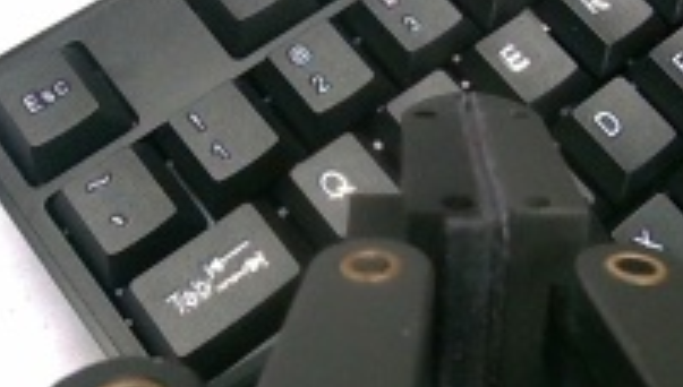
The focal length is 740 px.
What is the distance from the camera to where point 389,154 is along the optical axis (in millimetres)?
118

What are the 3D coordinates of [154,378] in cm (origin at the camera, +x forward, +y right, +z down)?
(6.8, -1.7, 1.7)

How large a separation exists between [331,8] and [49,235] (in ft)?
0.193

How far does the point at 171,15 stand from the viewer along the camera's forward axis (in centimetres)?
12.9

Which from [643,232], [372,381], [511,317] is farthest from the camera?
[643,232]

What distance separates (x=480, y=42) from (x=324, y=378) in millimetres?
77

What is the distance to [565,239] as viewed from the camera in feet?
0.260

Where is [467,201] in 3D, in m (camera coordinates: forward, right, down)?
(0.084, 0.015, 0.001)

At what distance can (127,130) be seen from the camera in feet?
0.402

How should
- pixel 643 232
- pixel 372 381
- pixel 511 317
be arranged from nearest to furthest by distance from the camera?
pixel 372 381 < pixel 511 317 < pixel 643 232

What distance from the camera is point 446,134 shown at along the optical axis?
96 millimetres

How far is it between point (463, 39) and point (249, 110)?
3.9 centimetres

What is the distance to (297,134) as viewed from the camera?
0.401 feet

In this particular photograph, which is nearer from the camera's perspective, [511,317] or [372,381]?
[372,381]

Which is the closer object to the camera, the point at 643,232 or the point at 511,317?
the point at 511,317

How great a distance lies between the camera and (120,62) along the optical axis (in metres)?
0.126

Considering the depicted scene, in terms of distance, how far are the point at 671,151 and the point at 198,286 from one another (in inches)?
3.06

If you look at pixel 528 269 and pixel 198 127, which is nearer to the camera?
pixel 528 269

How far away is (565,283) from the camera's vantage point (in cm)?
7.8

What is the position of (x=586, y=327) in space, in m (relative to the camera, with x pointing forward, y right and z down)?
(0.071, 0.025, 0.013)

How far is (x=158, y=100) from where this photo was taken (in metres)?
0.123

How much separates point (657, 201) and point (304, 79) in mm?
60

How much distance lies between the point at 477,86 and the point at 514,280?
52 mm
